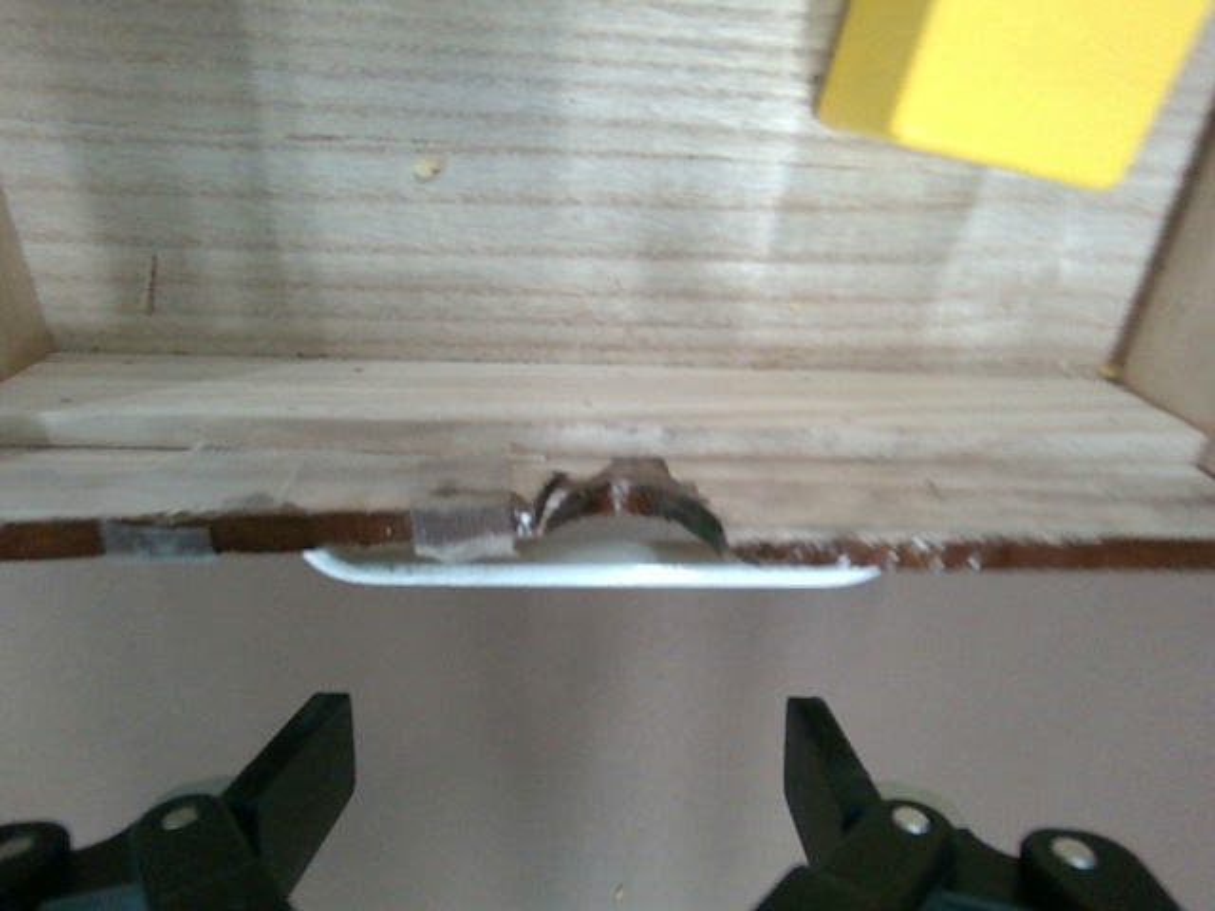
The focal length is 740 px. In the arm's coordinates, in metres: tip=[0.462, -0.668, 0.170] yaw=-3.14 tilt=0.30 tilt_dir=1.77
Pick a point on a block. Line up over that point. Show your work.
Block: at (1005, 86)
Spot straight below the gripper: (566, 570)
Offset right in the picture ≈ 0.088 m
Offset up in the picture ≈ 0.132 m
Picture right, in the arm's axes = (cos(yaw), sin(yaw)) = (cos(-3.14), sin(-3.14)) = (-1.000, -0.002)
Picture up, in the arm's axes = (-sin(yaw), cos(yaw)) = (0.002, -1.000)
Move = offset right * picture right + offset up * picture up = 0.088 * (-1.000, -0.002) + 0.132 * (0.002, -1.000) = (-0.088, -0.132) m
Target = tip + move = (0.462, -0.668) + (-0.088, -0.132) = (0.374, -0.800) m
Distance to move = sqrt((-0.088)^2 + (-0.132)^2) = 0.159 m
Lined up before moving (within 0.02 m)? 0.159 >= 0.02, so no
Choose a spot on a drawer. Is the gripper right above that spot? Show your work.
Drawer: at (570, 409)
Spot straight below the gripper: (566, 570)
Offset right in the picture ≈ 0.003 m
Offset up in the picture ≈ 0.063 m
Picture right, in the arm's axes = (cos(yaw), sin(yaw)) = (cos(-3.14), sin(-3.14)) = (-1.000, -0.002)
Picture up, in the arm's axes = (-sin(yaw), cos(yaw)) = (0.002, -1.000)
Move = offset right * picture right + offset up * picture up = 0.003 * (-1.000, -0.002) + 0.063 * (0.002, -1.000) = (-0.003, -0.063) m
Target = tip + move = (0.462, -0.668) + (-0.003, -0.063) = (0.459, -0.731) m
Distance to move = sqrt((-0.003)^2 + (-0.063)^2) = 0.063 m
Lined up (within 0.02 m)? 0.063 >= 0.02, so no
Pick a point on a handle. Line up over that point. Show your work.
Handle: at (591, 568)
Spot straight below the gripper: (566, 570)
Offset right in the picture ≈ 0.007 m
Offset up in the picture ≈ 0.027 m
Picture right, in the arm's axes = (cos(yaw), sin(yaw)) = (cos(-3.14), sin(-3.14)) = (-1.000, -0.002)
Picture up, in the arm's axes = (-sin(yaw), cos(yaw)) = (0.002, -1.000)
Move = offset right * picture right + offset up * picture up = 0.007 * (-1.000, -0.002) + 0.027 * (0.002, -1.000) = (-0.007, -0.027) m
Target = tip + move = (0.462, -0.668) + (-0.007, -0.027) = (0.455, -0.695) m
Distance to move = sqrt((-0.007)^2 + (-0.027)^2) = 0.028 m
Lined up before moving (within 0.02 m)? 0.028 >= 0.02, so no
